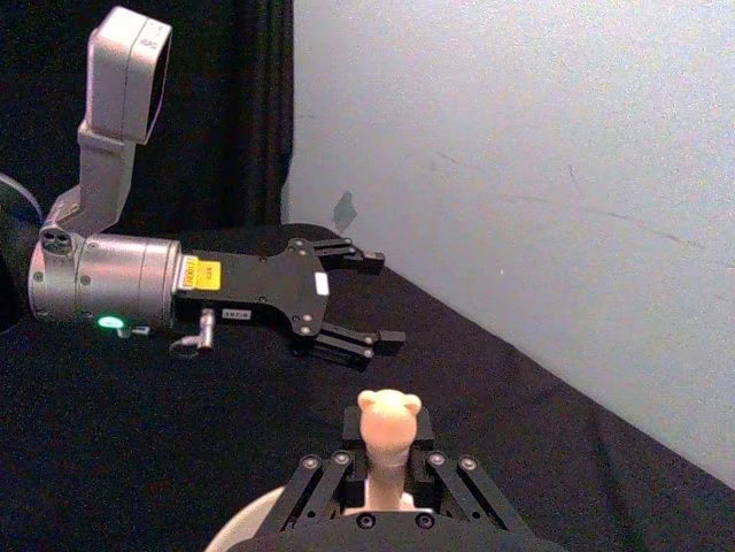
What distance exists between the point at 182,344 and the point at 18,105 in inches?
26.08

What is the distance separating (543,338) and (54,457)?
0.452 m

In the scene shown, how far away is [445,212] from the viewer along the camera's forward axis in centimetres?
58.5

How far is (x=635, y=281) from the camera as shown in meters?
0.408

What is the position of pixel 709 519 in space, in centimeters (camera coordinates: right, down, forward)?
(25.3, 17.8, 33.0)

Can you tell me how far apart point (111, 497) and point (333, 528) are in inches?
10.26

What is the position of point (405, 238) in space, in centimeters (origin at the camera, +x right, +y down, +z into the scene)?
(6.0, -5.4, 65.5)

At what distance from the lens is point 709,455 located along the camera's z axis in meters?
0.380

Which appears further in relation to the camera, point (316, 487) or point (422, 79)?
point (422, 79)

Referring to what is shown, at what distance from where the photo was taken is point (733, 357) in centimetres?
35.7

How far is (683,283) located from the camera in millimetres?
378

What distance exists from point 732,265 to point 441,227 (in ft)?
1.026

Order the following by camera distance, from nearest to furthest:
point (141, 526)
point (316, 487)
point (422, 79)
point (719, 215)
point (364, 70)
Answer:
point (316, 487) < point (141, 526) < point (719, 215) < point (422, 79) < point (364, 70)

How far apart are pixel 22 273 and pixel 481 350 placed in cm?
42.0

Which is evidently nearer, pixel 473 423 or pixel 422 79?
pixel 473 423

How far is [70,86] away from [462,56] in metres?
0.606

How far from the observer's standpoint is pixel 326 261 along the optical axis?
339 millimetres

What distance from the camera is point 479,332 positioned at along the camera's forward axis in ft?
1.772

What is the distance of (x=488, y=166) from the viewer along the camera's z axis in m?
0.520

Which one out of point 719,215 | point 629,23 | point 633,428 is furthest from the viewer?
point 633,428

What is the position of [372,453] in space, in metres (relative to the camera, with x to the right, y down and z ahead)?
(0.002, 0.055, 0.139)

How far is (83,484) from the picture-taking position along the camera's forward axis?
29.0 centimetres

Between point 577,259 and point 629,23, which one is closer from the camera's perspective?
point 629,23
